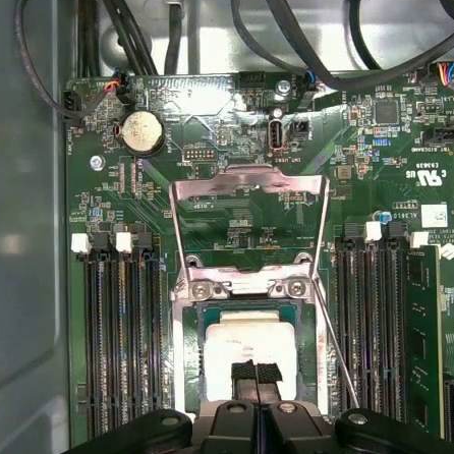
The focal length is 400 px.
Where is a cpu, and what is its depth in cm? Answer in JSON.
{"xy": [244, 345], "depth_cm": 19.3}
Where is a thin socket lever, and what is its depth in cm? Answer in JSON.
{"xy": [338, 352], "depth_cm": 20.0}
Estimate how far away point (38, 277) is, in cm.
17.8
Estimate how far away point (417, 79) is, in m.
0.203
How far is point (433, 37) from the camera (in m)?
0.218
